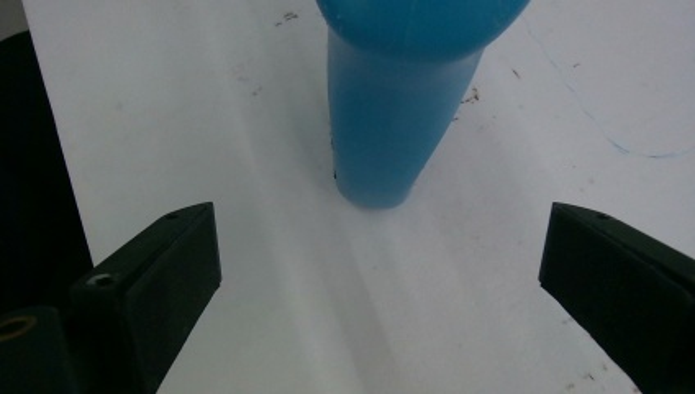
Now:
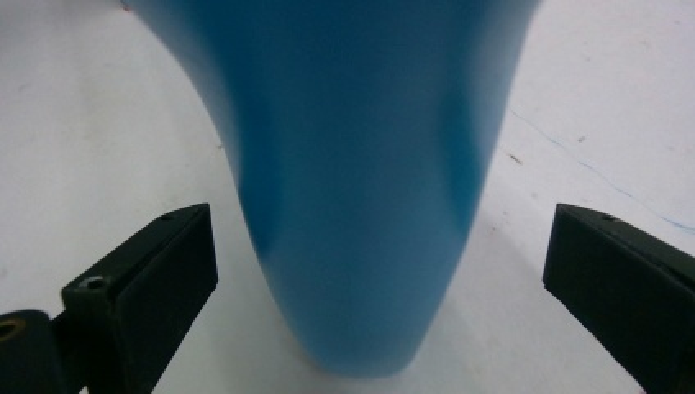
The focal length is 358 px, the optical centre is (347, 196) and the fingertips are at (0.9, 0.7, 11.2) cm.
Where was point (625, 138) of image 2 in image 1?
[612, 70]
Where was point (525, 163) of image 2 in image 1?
[523, 78]
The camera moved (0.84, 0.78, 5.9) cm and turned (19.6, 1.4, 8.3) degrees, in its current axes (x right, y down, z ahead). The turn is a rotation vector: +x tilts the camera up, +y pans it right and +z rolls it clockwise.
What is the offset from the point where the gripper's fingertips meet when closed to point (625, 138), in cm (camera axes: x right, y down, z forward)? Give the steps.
Same point in image 1: (612, 70)
Lens distortion: small
Without the rotation = (612, 70) rotated by (-19.6, -1.4, -8.3) degrees = (570, 165)
Parallax in x = 570 - 625 = -55 px
Pixels from centre = 570 - 347 = 223 px
Depth = (focal length * move right - pixels from centre * move ahead) / parallax = (358 * 0.84 - 223 * 5.9) / (-55) = (300.72 - 1315.7) / (-55) = -1014.98 / (-55) = 18.5 cm
Right of the camera ~ 14.6 cm
Down from the camera ~ -3.0 cm
Offset = (right, down, depth) - fingertips = (14.6, -3.0, 18.5) - (0.9, 0.7, 11.2) = (13.7, -3.7, 7.3) cm
If I closed now, would that point be between the fingertips? no
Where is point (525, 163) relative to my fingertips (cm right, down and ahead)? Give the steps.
Same point in image 1: (523, 78)
Lens distortion: small
Without the rotation = (523, 78) rotated by (-19.6, -1.4, -8.3) degrees = (493, 183)
Parallax in x = 493 - 525 = -32 px
Pixels from centre = 493 - 347 = 146 px
Depth = (focal length * move right - pixels from centre * move ahead) / parallax = (358 * 0.84 - 146 * 5.9) / (-32) = (300.72 - 861.4) / (-32) = -560.68 / (-32) = 17.5 cm
Right of the camera = (x - centre x) * depth / focal length = (525 - 347) * 17.5 / 358 = 8.7 cm
Down from the camera = (y - centre y) * depth / focal length = (163 - 196) * 17.5 / 358 = -1.6 cm
Offset = (right, down, depth) - fingertips = (8.7, -1.6, 17.5) - (0.9, 0.7, 11.2) = (7.8, -2.3, 6.3) cm
If I closed now, would that point be between the fingertips? no
